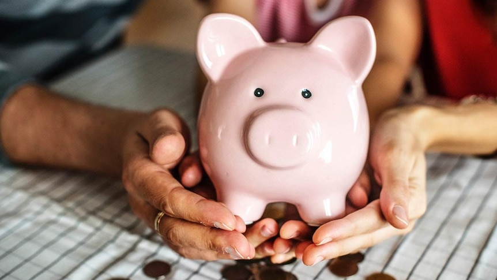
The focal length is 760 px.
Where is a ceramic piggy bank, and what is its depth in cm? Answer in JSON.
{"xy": [285, 116], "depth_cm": 59.0}
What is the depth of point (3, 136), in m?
0.865
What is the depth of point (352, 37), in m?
0.633
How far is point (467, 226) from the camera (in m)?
0.758
